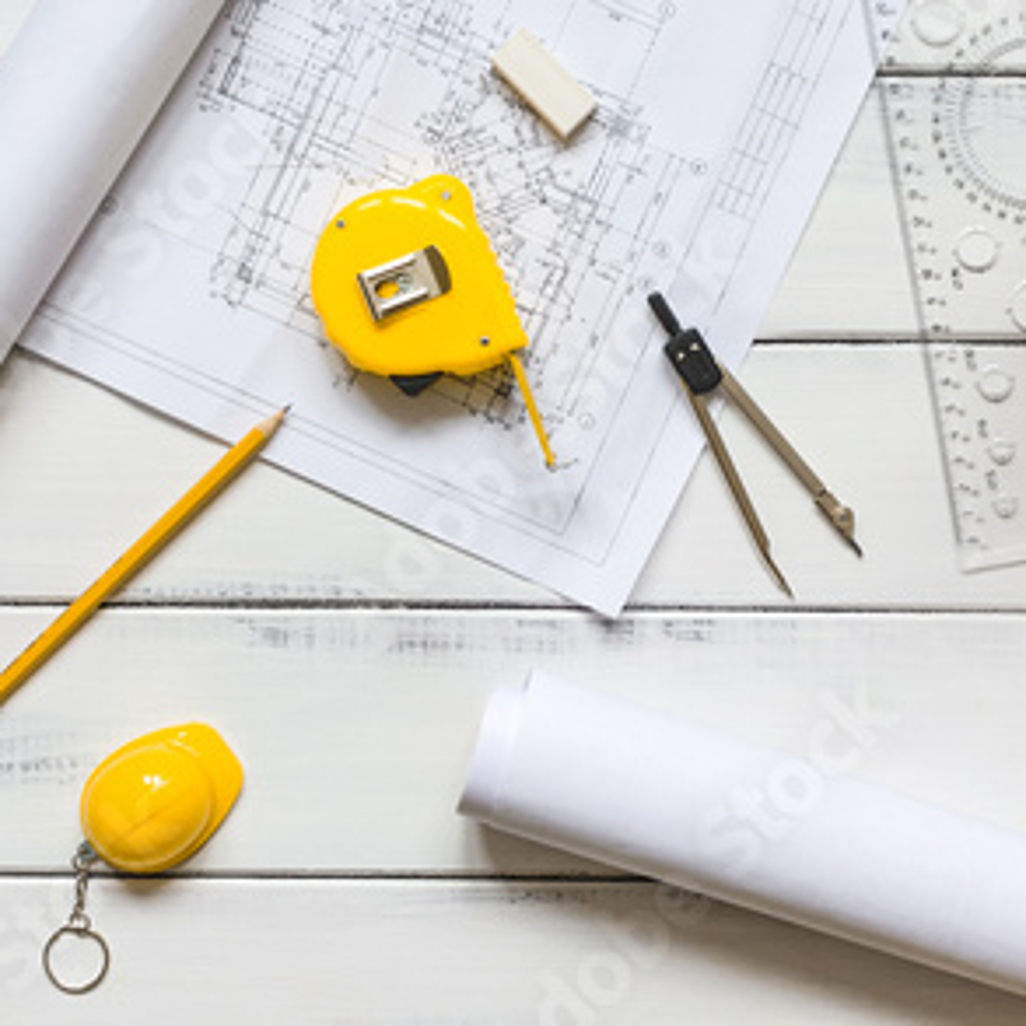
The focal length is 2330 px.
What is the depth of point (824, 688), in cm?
90.7
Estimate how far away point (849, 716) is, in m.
0.907
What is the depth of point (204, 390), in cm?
90.3
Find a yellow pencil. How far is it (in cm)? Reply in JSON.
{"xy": [117, 576], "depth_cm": 90.1}
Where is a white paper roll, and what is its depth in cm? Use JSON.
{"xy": [880, 863], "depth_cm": 86.6}
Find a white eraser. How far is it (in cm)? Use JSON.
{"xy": [544, 85], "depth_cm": 89.6}
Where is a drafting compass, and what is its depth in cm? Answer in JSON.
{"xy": [723, 379], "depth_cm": 90.4}
